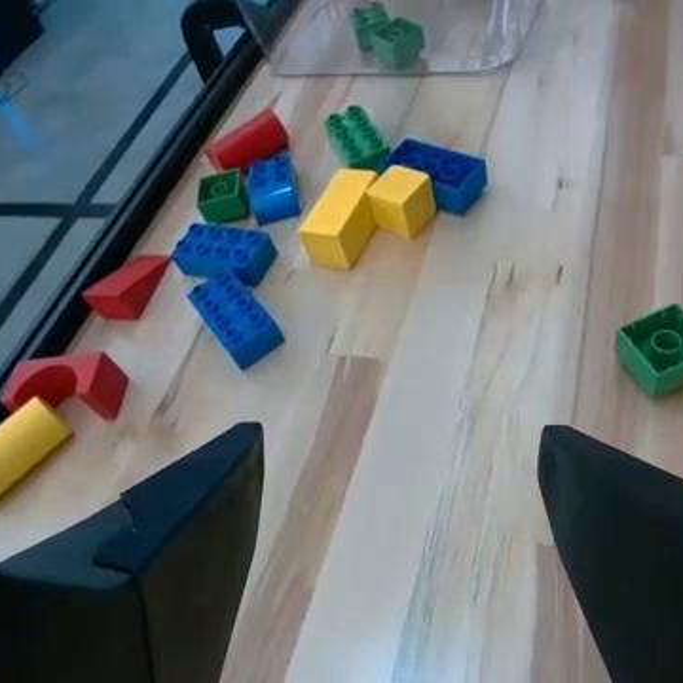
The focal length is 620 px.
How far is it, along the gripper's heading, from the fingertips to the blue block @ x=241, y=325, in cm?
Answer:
24.4 cm.
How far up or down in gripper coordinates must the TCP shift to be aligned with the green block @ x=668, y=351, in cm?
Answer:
4.1 cm down.
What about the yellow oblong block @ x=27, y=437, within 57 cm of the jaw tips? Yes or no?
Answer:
Yes.
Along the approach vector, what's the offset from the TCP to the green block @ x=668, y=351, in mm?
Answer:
162 mm.
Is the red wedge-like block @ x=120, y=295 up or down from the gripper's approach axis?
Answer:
Down.
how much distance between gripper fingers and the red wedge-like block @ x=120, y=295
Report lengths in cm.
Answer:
33.6 cm.
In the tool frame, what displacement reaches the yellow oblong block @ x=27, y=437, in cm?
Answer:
19.3 cm to the left, 11.0 cm down, 20.9 cm forward.
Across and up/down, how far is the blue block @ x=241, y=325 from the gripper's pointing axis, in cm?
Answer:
7.4 cm to the left, 5.5 cm down.
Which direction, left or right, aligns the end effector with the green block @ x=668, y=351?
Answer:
Right.
